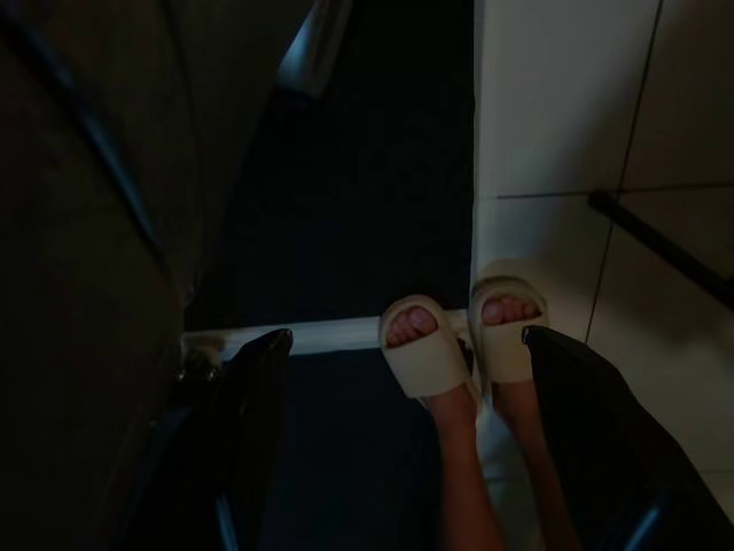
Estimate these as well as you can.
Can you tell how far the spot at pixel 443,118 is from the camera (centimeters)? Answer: 53.8
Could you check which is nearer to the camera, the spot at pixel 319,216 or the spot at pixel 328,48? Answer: spot at pixel 328,48
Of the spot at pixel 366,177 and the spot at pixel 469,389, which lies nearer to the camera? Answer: spot at pixel 366,177
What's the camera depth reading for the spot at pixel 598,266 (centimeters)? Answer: 62.3
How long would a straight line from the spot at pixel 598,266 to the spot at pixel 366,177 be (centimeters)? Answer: 33.5
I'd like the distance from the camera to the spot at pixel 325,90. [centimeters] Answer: 50.8
